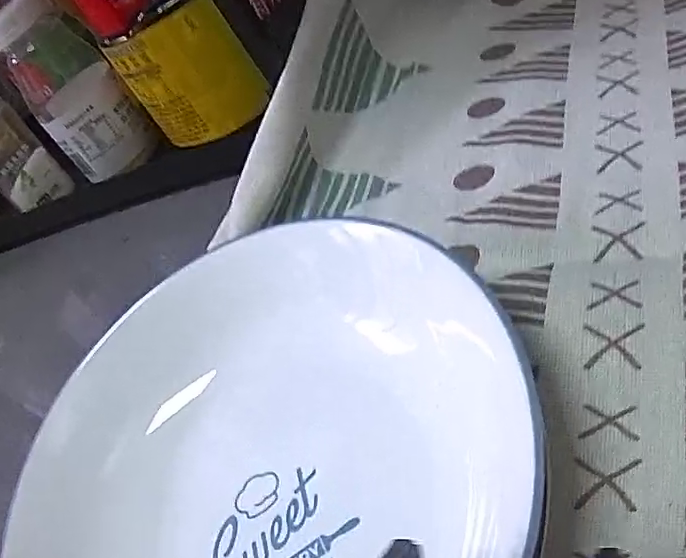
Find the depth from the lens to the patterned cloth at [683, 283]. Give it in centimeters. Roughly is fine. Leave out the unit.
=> 22
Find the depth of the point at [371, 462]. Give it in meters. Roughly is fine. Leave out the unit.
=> 0.20
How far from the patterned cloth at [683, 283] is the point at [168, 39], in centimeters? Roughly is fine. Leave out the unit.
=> 25
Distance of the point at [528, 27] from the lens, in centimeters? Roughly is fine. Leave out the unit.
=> 36
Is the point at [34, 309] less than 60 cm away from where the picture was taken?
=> yes
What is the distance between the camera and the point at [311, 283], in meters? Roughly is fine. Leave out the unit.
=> 0.23
